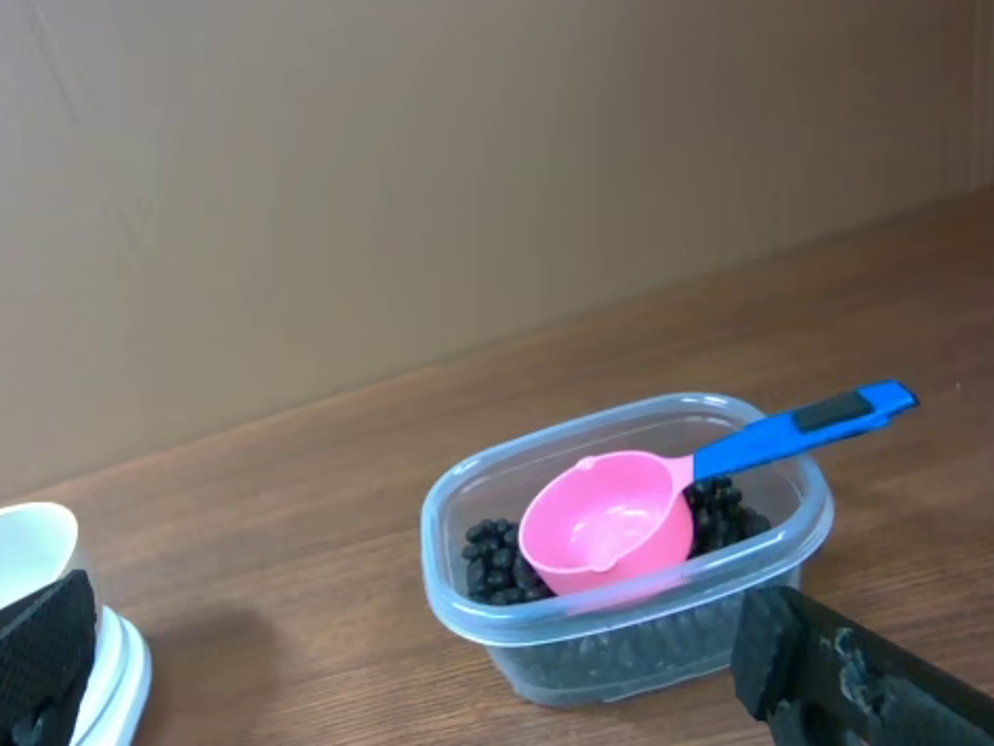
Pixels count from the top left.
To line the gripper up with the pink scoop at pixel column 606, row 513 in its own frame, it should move 81 mm right and 120 mm down.
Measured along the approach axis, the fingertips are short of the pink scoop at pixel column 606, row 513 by 184 mm.
